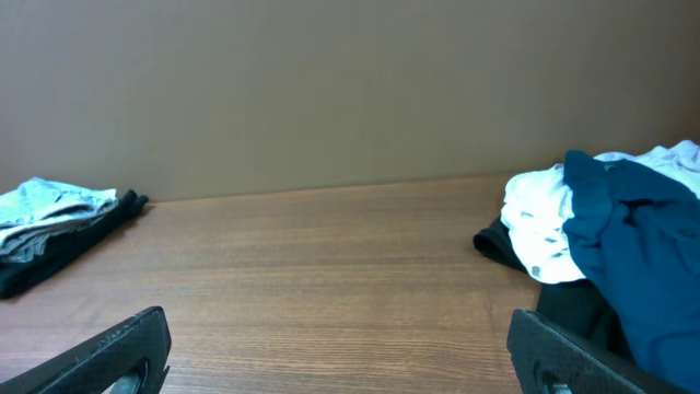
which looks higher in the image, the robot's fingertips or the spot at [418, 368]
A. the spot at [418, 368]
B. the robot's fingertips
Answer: B
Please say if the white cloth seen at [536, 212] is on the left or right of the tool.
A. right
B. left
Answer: A
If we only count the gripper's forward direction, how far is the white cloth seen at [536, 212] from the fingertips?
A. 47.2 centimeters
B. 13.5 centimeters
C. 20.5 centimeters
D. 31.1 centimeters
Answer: D
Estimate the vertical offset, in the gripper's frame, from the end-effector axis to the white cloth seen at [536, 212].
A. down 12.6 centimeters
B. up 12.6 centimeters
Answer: A
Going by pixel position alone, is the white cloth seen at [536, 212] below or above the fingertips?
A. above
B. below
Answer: A
